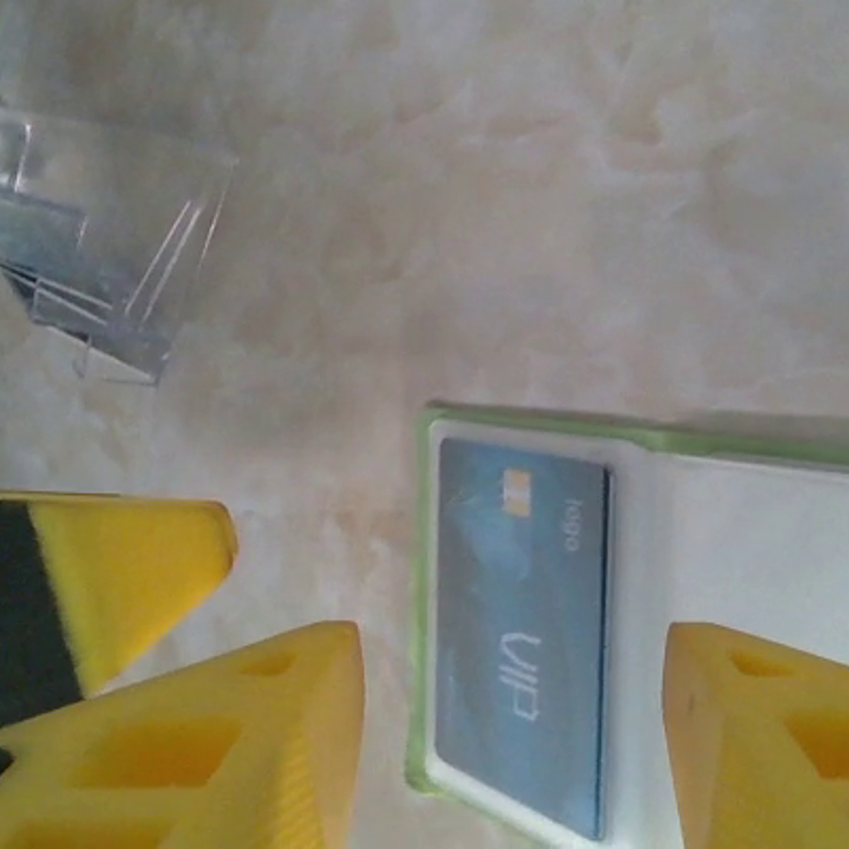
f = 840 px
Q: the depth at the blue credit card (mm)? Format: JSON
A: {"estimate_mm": 198}
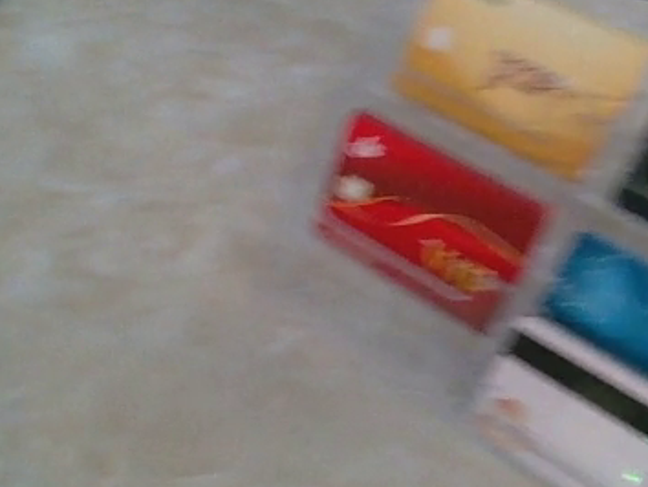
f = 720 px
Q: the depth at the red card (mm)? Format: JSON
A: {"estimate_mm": 268}
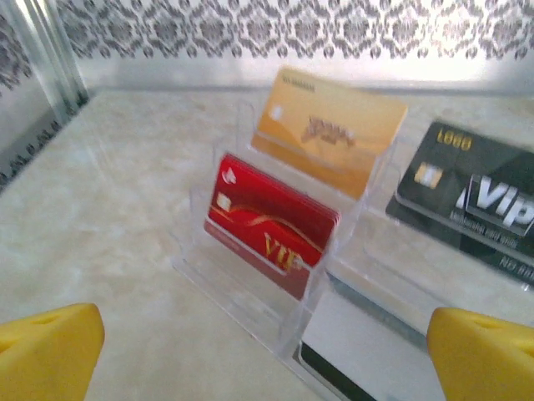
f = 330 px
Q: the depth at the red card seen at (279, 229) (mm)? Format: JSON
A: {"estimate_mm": 188}
